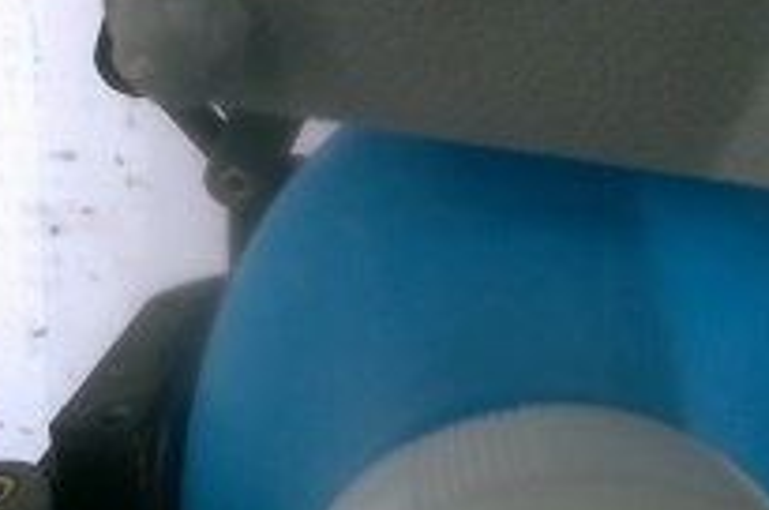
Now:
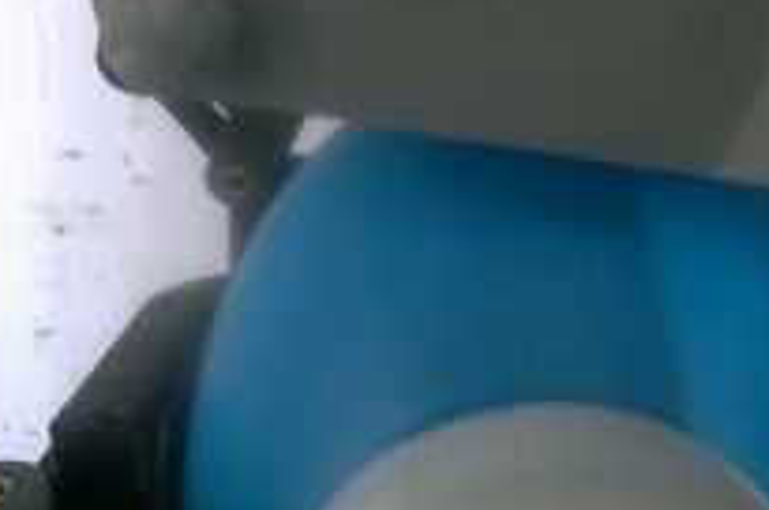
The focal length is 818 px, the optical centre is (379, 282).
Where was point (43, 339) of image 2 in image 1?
[38, 339]
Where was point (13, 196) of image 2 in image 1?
[7, 198]
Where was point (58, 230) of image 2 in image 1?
[52, 230]
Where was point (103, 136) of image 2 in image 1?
[96, 138]
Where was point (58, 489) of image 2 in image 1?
on the gripper
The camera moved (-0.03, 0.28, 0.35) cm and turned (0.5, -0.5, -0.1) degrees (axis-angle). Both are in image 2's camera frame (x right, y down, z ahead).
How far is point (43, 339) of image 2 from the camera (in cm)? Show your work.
Same point in image 1: (38, 339)
Lens distortion: small
Without the rotation = (38, 339) rotated by (-0.5, 0.5, 0.1) degrees = (46, 345)
Shift in y = 345 - 339 = 6 px, too small to triangulate
Depth ≈ 35.2 cm
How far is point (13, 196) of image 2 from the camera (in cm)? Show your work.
Same point in image 1: (7, 198)
Lens distortion: small
Without the rotation = (7, 198) rotated by (-0.5, 0.5, 0.1) degrees = (16, 205)
Shift in y = 205 - 196 = 9 px, too small to triangulate
Depth ≈ 33.7 cm
